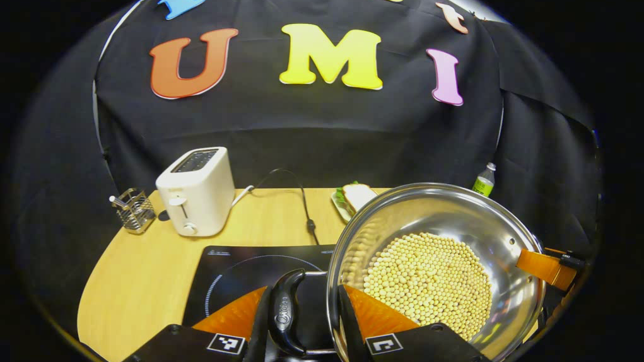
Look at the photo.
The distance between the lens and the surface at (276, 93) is 558 mm.
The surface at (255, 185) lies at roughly 670 mm from the camera.
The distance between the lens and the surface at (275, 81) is 541 mm.
